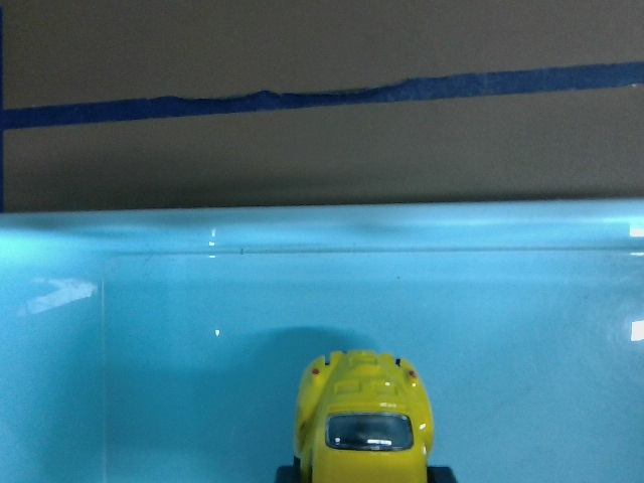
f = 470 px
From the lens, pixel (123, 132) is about 22.3 centimetres away.
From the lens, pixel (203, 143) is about 21.7 centimetres away.
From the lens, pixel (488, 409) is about 19.2 centimetres away.
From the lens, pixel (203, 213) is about 12.0 centimetres away.
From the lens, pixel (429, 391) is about 19.6 centimetres away.
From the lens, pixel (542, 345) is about 18.9 centimetres away.
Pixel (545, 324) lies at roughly 18.9 centimetres from the camera.
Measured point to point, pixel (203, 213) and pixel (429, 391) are 12.8 centimetres apart.
